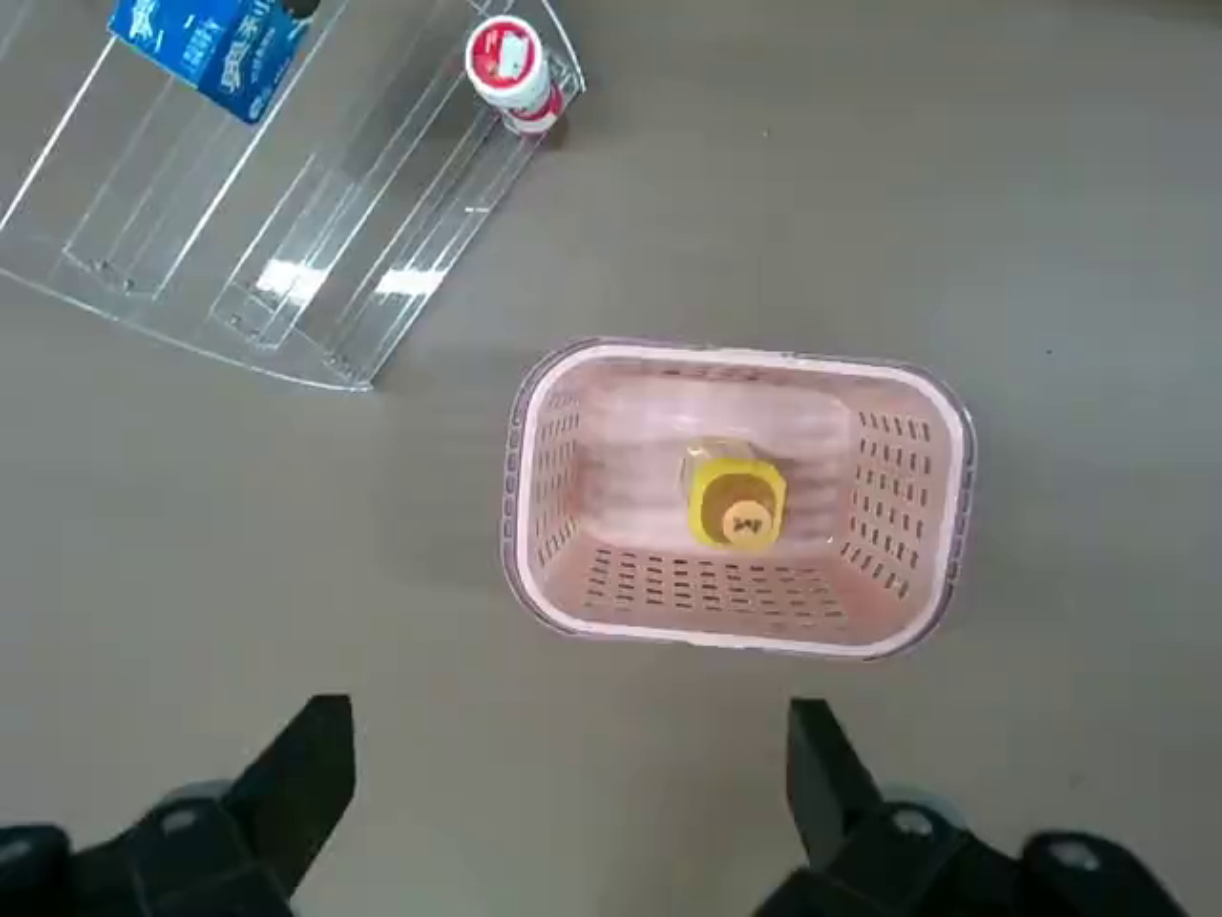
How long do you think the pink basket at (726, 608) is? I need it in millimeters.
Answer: 300 millimeters
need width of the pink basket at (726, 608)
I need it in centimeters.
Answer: 19.9 centimeters
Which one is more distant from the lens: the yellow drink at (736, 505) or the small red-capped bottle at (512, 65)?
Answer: the small red-capped bottle
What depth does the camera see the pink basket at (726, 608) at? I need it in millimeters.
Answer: 552 millimeters
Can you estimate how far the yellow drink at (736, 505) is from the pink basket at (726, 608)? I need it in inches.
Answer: 5.7 inches
